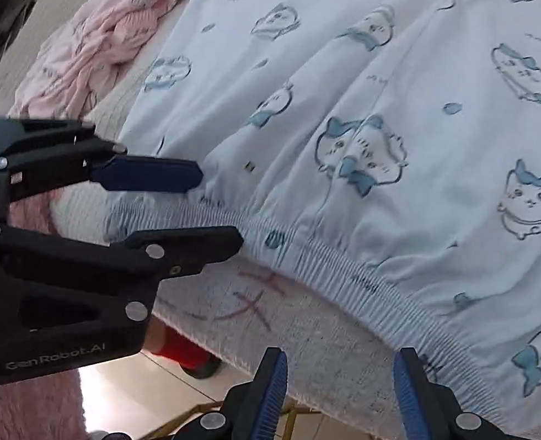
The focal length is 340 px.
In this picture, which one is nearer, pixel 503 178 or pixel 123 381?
pixel 503 178

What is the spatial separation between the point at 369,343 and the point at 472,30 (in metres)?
0.196

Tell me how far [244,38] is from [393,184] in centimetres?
16.6

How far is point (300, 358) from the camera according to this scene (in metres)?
0.144

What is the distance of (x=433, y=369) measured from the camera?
111 mm

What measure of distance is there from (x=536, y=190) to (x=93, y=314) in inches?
7.09

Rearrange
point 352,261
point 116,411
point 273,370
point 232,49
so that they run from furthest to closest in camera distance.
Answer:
point 116,411 > point 232,49 > point 352,261 > point 273,370

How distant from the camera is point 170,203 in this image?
0.170 meters

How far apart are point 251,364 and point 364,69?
0.548ft

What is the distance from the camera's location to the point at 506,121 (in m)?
0.136

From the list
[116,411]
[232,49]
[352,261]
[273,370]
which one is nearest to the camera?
[273,370]

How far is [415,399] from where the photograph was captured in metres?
0.077

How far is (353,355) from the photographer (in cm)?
13.6

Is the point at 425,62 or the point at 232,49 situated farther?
the point at 232,49

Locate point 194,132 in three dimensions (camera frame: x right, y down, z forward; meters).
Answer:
(-0.048, -0.054, 0.199)

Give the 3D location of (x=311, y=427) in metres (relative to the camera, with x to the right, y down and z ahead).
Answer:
(0.079, 0.474, 0.668)

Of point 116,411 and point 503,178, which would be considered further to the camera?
point 116,411

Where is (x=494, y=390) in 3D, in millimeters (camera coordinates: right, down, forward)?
(89, 67, 102)

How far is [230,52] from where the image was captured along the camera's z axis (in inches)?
8.90

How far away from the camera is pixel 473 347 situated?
4.37 inches

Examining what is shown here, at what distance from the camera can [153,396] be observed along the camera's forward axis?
35.96 inches

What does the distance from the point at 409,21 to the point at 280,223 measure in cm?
15.6

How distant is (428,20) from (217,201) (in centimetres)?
16.7
